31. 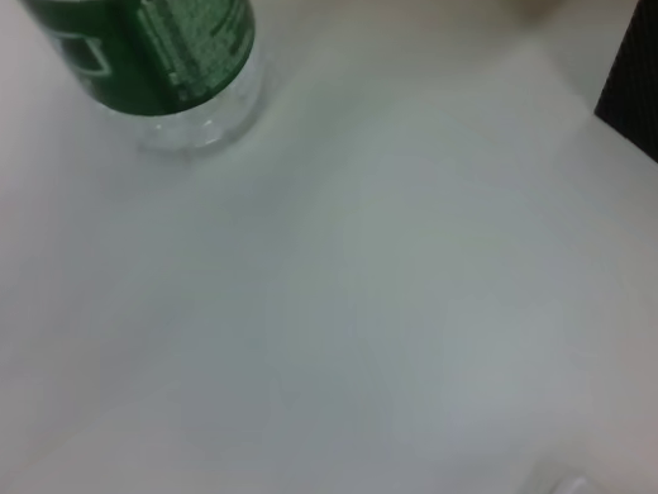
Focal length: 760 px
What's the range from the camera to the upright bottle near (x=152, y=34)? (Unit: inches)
8.0 in
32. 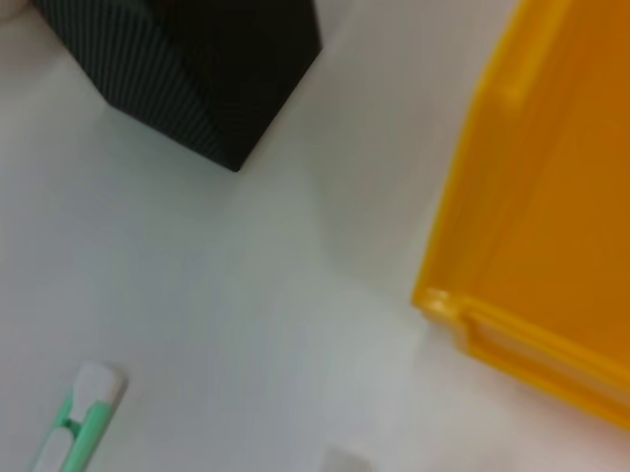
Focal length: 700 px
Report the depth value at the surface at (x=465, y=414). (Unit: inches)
9.6 in
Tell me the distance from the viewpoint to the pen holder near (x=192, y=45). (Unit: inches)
8.4 in
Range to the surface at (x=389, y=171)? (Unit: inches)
11.1 in
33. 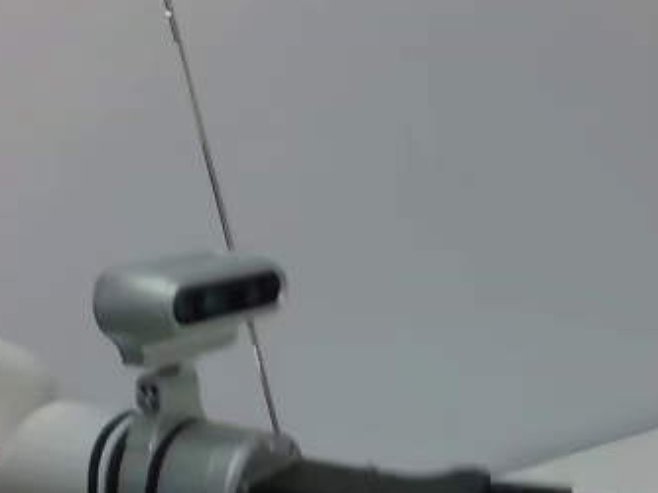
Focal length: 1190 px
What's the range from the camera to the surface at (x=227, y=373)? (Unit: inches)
34.6 in
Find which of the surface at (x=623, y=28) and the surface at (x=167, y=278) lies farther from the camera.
the surface at (x=623, y=28)
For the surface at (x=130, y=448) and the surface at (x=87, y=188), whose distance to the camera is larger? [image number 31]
the surface at (x=87, y=188)
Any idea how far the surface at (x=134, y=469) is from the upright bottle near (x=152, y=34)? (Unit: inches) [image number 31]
4.8 in
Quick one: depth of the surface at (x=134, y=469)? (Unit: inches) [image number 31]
8.8 in
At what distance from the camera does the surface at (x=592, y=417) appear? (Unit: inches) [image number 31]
8.4 in
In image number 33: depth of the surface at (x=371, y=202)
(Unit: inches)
35.1 in
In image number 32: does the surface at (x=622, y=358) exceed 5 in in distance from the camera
yes
